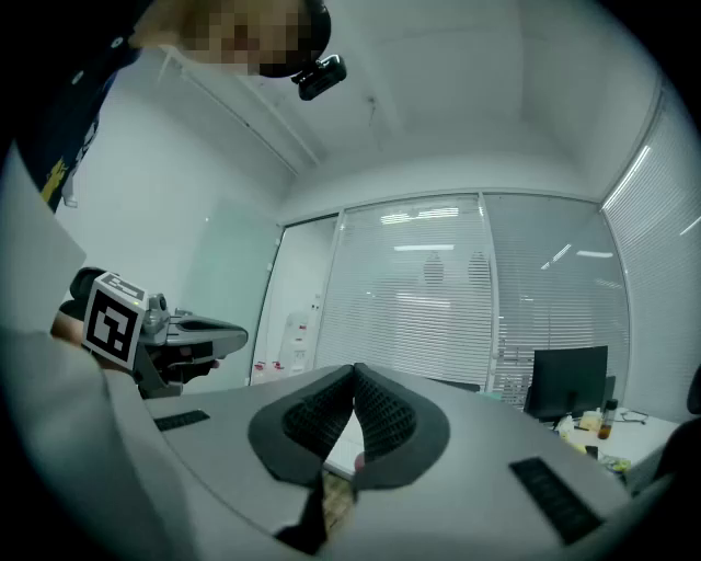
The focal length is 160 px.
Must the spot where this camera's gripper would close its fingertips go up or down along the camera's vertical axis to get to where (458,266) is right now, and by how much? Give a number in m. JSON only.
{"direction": "up", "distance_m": 0.155}

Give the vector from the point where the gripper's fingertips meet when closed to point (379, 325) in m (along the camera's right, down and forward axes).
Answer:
(0.214, 0.289, 1.115)

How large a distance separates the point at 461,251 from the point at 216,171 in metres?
2.859

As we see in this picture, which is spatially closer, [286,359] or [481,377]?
[481,377]

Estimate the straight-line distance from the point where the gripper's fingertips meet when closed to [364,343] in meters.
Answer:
1.207

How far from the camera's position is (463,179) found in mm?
1206

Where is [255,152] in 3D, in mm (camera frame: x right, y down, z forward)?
(-1487, -1977, 1966)

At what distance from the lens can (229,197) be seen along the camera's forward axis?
172.3 centimetres

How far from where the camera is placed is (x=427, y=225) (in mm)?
1288

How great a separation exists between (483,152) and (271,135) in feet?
9.626

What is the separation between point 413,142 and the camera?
1613 mm

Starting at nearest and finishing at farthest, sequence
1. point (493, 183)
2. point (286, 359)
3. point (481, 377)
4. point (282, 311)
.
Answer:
point (481, 377) < point (493, 183) < point (286, 359) < point (282, 311)

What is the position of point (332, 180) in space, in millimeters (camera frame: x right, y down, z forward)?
(-268, -1365, 2039)

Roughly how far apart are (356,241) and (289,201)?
1587mm

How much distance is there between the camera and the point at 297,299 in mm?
1793

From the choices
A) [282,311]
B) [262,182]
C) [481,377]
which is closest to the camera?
[481,377]

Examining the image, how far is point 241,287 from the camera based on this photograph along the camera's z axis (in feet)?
6.074

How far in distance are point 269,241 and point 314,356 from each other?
67.62 inches

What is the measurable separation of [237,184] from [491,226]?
2.884 m

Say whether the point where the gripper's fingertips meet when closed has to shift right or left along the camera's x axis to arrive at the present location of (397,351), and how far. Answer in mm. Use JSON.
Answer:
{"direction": "right", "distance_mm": 324}

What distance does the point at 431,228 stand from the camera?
4.147 feet

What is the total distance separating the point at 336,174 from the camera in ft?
6.703

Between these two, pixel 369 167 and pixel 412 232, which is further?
pixel 369 167

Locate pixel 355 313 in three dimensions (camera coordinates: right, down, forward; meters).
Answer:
(0.027, 0.272, 1.343)

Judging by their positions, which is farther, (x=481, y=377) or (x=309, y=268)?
(x=309, y=268)

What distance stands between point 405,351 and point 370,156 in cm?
226.6

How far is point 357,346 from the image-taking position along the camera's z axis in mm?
1245
